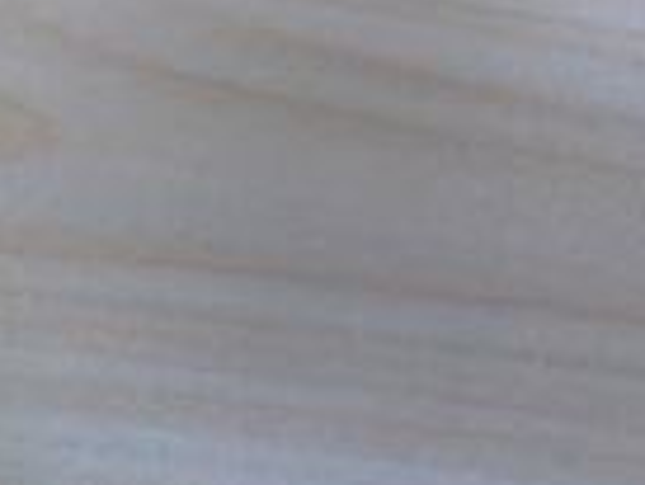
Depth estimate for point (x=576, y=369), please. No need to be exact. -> Roughly 11cm.
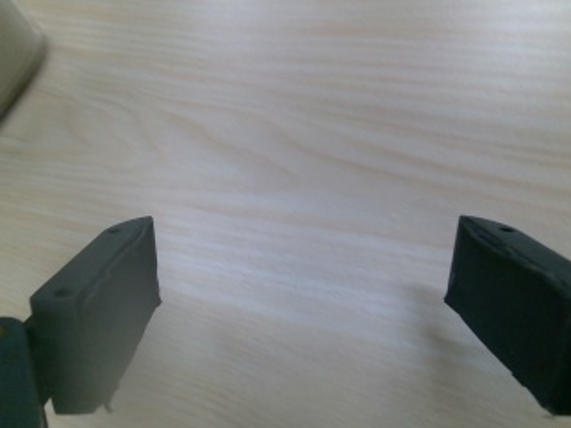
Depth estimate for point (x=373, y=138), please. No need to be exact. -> Roughly 15cm.
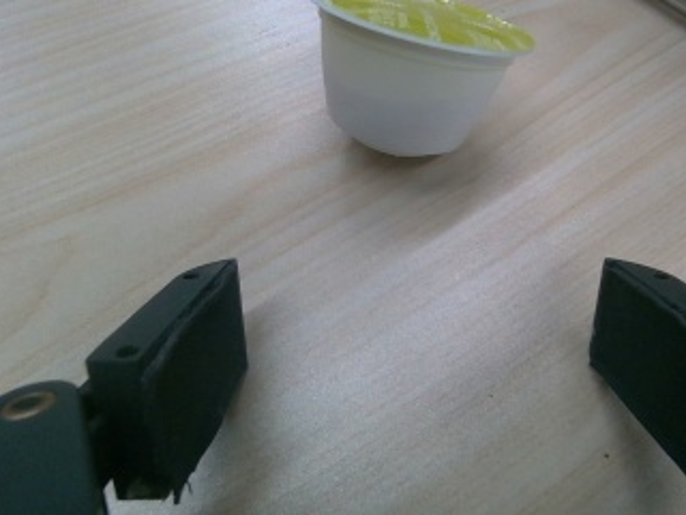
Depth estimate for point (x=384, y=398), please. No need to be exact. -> Roughly 10cm.
